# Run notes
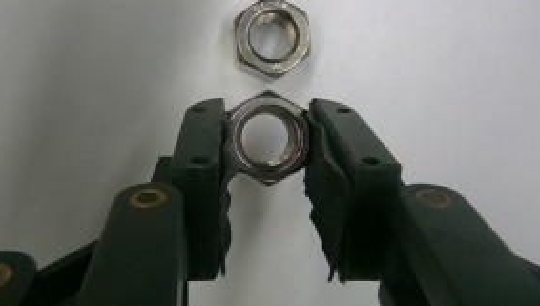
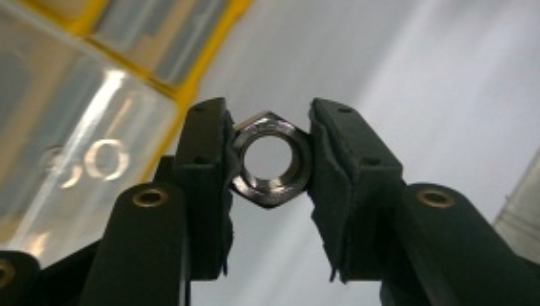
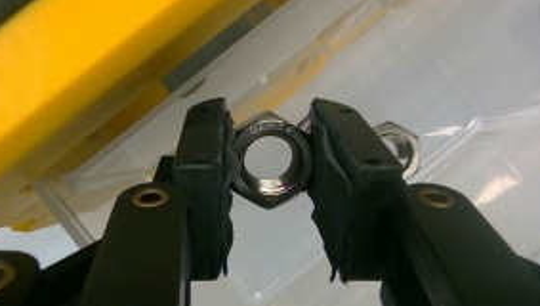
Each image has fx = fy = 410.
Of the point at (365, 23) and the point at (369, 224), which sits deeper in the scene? The point at (365, 23).
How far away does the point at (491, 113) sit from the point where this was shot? 15.3 inches.
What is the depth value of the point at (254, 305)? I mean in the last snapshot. 14.3 inches.
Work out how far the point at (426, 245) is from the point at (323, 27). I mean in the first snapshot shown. 3.1 inches.
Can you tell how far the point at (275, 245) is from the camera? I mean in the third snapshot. 14.4 inches.
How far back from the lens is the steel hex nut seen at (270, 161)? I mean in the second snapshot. 16.1 inches.
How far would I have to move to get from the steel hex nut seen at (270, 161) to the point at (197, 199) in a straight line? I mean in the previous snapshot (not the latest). 12.8 inches.
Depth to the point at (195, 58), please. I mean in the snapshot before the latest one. 15.3 inches.
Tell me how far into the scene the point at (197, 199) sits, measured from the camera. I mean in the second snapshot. 3.3 inches.
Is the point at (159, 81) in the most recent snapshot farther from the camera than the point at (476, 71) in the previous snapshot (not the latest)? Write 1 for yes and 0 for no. 0
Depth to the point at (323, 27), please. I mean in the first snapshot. 5.0 inches.
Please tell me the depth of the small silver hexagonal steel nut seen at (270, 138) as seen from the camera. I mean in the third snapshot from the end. 4.6 inches.
